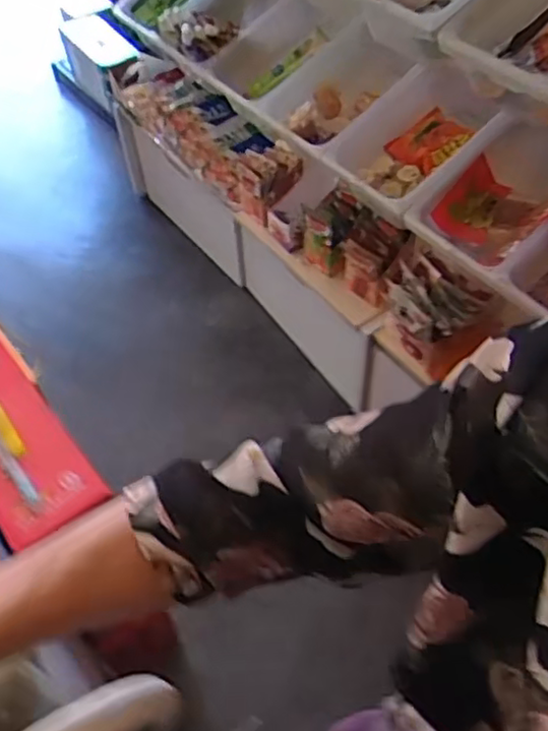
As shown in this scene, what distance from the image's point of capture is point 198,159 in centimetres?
154.1

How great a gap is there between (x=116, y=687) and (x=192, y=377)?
47.09 inches

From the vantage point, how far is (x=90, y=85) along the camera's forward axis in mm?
2157

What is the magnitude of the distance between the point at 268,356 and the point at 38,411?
2.704 feet

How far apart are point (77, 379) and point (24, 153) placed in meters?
0.910

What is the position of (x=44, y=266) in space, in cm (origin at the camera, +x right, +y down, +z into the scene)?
(-61.4, -26.5, 179.0)

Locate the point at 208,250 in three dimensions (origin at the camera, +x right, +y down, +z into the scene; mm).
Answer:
(-175, -311, 1791)

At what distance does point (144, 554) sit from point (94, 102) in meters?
2.148

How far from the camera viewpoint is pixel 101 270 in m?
1.805

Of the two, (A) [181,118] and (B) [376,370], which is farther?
(A) [181,118]

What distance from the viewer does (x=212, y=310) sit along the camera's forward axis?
1701 mm

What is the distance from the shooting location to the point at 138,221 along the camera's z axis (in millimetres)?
1837

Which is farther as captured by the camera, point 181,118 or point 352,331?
point 181,118

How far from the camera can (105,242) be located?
5.910 feet

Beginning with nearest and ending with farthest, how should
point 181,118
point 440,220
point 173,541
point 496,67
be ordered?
point 173,541 → point 496,67 → point 440,220 → point 181,118

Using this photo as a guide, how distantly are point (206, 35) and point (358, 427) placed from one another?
4.086 ft

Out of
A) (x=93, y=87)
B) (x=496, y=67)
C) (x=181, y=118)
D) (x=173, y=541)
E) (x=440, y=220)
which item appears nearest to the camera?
(x=173, y=541)

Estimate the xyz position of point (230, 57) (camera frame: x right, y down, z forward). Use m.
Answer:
(-0.093, -0.655, 1.378)

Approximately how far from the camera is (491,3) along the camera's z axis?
86.7cm

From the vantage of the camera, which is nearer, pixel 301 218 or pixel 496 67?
pixel 496 67

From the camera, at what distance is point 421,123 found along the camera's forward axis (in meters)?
1.200

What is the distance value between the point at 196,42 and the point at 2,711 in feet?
4.103

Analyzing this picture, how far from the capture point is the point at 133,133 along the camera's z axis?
1.701 m
